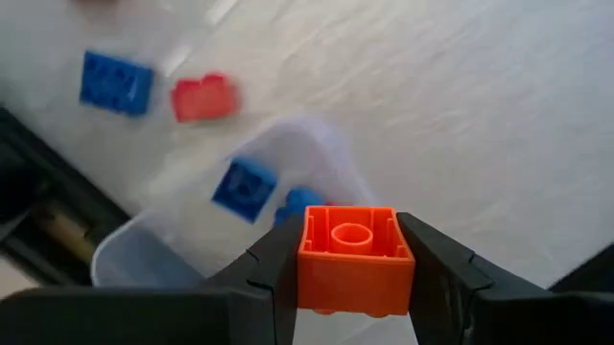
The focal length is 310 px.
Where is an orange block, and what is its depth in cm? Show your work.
Position in the image: (352, 258)
Opposite edges: (297, 259), (413, 263)
Apparent size = sqrt((413 - 297)^2 + (263 - 259)^2) = 116 px
Real size: about 3.0 cm
Depth = focal length * real size / apparent size = 310 * 3.0 / 116 = 8.0 cm
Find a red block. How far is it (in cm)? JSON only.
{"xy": [204, 98], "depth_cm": 17.5}
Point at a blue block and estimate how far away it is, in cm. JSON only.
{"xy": [116, 81], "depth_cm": 18.0}
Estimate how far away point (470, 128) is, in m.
0.218
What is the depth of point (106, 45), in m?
0.191
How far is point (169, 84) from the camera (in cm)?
19.8
